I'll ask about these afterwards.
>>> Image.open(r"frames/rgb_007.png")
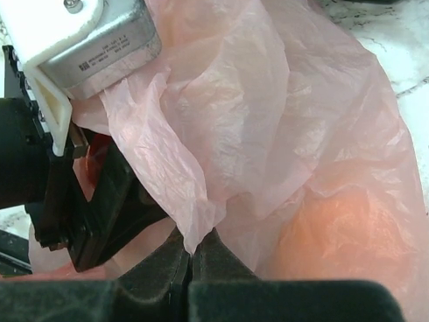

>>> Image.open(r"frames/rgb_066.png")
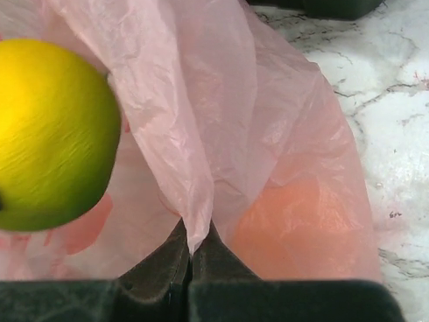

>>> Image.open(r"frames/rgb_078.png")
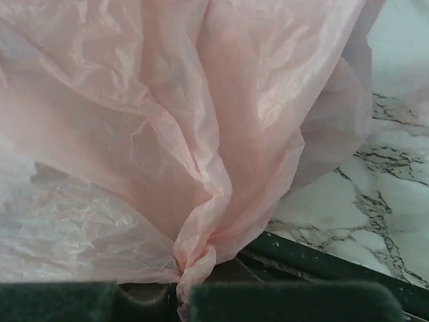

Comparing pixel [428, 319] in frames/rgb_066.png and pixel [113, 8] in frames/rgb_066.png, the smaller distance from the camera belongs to pixel [113, 8] in frames/rgb_066.png.
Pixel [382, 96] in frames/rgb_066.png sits 0.25 metres from the camera.
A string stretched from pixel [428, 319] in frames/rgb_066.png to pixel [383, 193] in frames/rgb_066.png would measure 0.09 metres.
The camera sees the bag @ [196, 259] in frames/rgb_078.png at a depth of 0.09 metres.
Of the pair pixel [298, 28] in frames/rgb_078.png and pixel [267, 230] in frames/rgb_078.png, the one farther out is pixel [267, 230] in frames/rgb_078.png.
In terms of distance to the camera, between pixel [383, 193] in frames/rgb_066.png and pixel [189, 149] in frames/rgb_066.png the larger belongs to pixel [383, 193] in frames/rgb_066.png.
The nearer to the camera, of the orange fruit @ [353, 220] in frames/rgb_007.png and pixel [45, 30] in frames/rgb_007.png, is pixel [45, 30] in frames/rgb_007.png.
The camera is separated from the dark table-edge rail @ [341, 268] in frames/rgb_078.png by 0.20 metres.
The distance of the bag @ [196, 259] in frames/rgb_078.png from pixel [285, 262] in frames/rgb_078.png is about 0.14 metres.
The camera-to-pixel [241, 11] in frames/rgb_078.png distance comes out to 0.17 metres.
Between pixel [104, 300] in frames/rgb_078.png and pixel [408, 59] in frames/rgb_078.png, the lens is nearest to pixel [104, 300] in frames/rgb_078.png.
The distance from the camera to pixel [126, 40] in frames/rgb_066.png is 0.11 metres.
